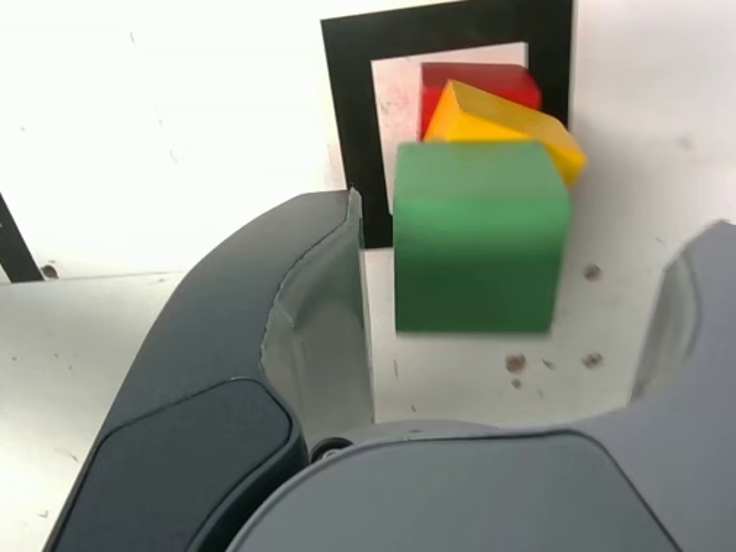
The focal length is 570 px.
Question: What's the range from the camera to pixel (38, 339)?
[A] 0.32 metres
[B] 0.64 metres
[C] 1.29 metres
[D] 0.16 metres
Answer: A

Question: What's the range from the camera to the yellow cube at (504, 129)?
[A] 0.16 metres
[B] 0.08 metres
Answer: A

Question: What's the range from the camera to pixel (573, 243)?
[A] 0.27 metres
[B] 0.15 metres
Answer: A

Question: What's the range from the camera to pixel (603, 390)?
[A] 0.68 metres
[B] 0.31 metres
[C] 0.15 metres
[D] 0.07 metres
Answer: B

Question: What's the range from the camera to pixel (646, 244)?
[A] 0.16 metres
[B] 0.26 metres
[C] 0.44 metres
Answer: B

